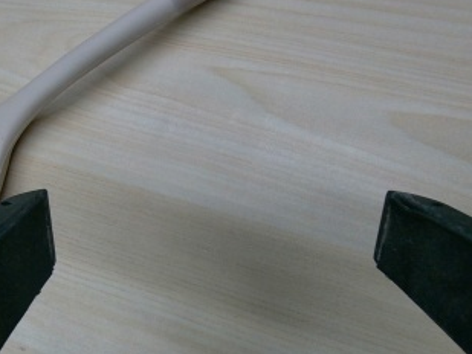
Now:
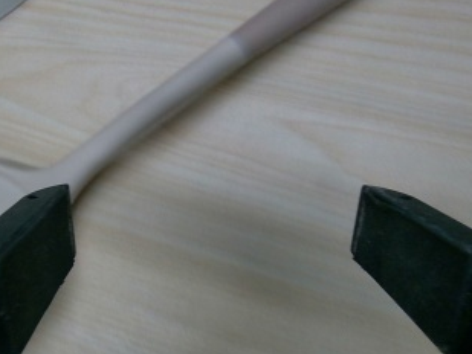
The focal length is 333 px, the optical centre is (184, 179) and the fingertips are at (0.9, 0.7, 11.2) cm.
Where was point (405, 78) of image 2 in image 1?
[323, 30]
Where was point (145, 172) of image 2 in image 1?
[87, 114]
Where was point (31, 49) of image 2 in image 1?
out of view
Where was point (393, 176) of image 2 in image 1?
[308, 114]
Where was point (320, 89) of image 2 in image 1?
[247, 40]
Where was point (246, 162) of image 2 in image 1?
[178, 104]
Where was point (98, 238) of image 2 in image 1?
[42, 174]
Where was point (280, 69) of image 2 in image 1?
[212, 24]
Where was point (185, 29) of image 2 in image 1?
out of view
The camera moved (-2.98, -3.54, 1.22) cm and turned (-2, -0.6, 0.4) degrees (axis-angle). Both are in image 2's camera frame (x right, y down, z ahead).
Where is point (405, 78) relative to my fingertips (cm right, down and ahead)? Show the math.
Same point in image 1: (323, 30)
Lens distortion: small
Corrected for the turn = (323, 30) rotated by (2, 0.6, -0.4) degrees = (328, 14)
Parallax in x = 328 - 405 = -77 px
Pixels from centre = 328 - 184 = 144 px
Depth = (focal length * move right - pixels from centre * move ahead) / parallax = (333 * (-2.98) - 144 * 1.22) / (-77) = (-992.34 - 175.68) / (-77) = -1168.02 / (-77) = 15.2 cm
Right of the camera = (x - centre x) * depth / focal length = (405 - 184) * 15.2 / 333 = 10.1 cm
Down from the camera = (y - centre y) * depth / focal length = (78 - 179) * 15.2 / 333 = -4.6 cm
Offset = (right, down, depth) - fingertips = (10.1, -4.6, 15.2) - (0.9, 0.7, 11.2) = (9.2, -5.3, 4.0) cm
Between the fingers? no
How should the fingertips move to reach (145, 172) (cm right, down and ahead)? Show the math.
Same point in image 1: (87, 114)
Lens distortion: small
Corrected for the turn = (87, 114) rotated by (2, 0.6, -0.4) degrees = (90, 103)
Parallax in y = 103 - 172 = -69 px
Pixels from centre = 103 - 179 = -76 px
Depth = (focal length * move down - pixels from centre * move ahead) / parallax = (333 * (-3.54) - (-76) * 1.22) / (-69) = (-1178.82 - (-92.72)) / (-69) = -1086.1 / (-69) = 15.7 cm
Right of the camera = (x - centre x) * depth / focal length = (145 - 184) * 15.7 / 333 = -1.8 cm
Down from the camera = (y - centre y) * depth / focal length = (172 - 179) * 15.7 / 333 = -0.3 cm
Offset = (right, down, depth) - fingertips = (-1.8, -0.3, 15.7) - (0.9, 0.7, 11.2) = (-2.7, -1.0, 4.5) cm
Between the fingers? no
